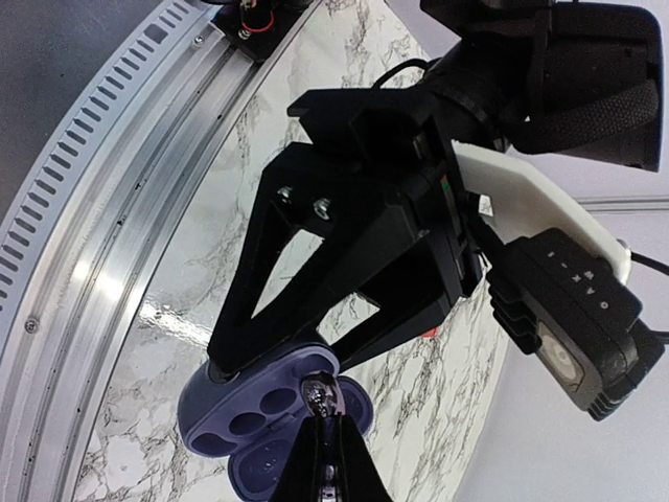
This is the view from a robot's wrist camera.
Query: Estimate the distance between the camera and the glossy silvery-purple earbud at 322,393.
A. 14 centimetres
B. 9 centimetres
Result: B.
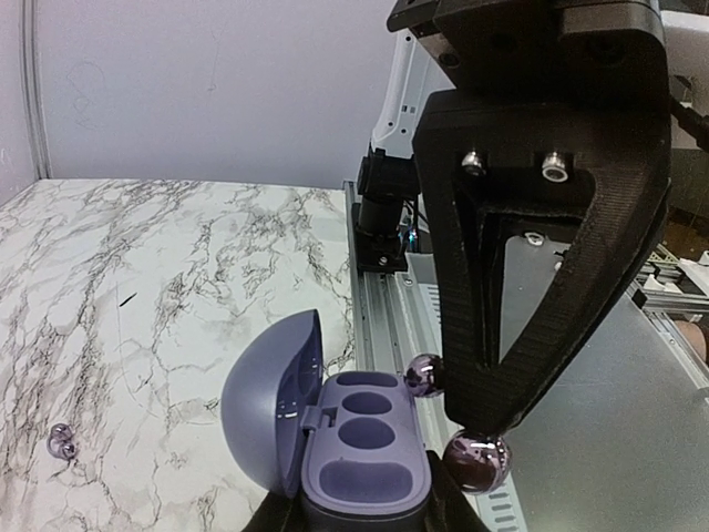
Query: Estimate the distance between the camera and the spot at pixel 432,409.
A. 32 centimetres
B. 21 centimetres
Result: A.
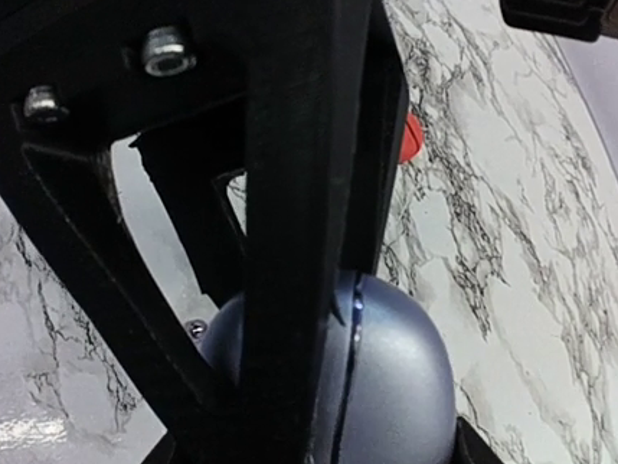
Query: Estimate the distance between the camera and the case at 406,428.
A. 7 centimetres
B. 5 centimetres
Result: A.
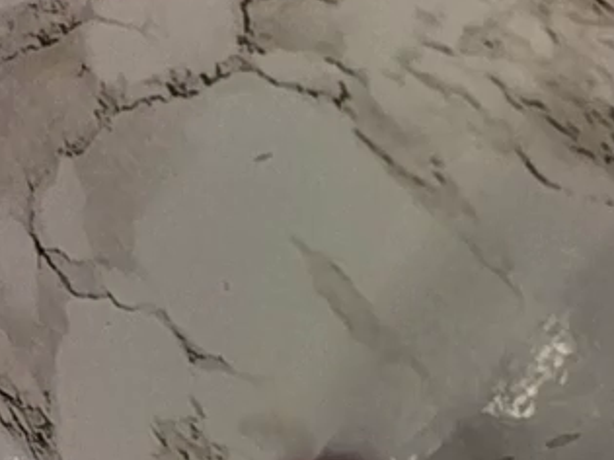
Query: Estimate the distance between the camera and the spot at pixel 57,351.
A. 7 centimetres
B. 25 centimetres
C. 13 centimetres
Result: C.
